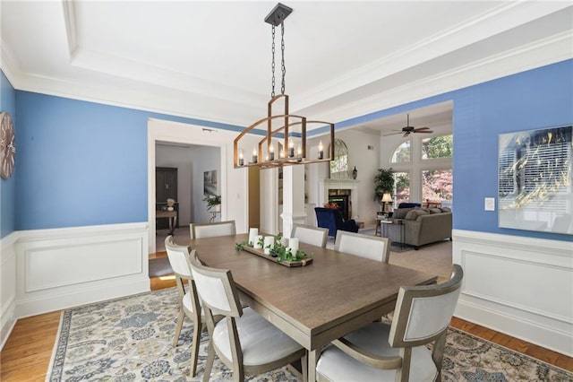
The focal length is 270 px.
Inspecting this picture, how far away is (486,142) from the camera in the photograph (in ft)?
8.27

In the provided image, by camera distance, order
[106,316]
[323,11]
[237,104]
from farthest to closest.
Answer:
[237,104] > [106,316] > [323,11]

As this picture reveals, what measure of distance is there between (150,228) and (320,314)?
5.10 metres

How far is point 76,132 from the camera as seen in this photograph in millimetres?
3020

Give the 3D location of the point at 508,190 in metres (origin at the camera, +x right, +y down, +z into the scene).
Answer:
(1.94, 0.00, 2.38)

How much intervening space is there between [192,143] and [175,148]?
10.7ft

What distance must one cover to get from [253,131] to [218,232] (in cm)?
212

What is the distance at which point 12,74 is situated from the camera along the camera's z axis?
256 cm

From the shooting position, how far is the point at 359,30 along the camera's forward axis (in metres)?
2.29

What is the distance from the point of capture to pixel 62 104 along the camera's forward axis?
9.66 feet

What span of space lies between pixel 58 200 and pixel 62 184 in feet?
0.58

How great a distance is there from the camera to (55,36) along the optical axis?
2.09 meters

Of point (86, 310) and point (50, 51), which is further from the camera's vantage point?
point (86, 310)

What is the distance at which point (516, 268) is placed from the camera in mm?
2342

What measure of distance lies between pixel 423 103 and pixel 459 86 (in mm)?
369

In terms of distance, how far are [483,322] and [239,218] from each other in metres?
4.26

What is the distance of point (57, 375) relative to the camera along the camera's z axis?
73.6 inches

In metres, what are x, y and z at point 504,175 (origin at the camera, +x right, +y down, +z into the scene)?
(1.93, -0.14, 2.40)

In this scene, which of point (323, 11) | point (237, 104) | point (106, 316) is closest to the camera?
point (323, 11)

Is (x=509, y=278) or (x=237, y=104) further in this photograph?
(x=237, y=104)

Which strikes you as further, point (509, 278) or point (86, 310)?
point (86, 310)

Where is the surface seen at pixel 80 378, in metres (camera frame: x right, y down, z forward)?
(-1.40, 1.27, 1.84)

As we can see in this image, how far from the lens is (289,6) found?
1.98m
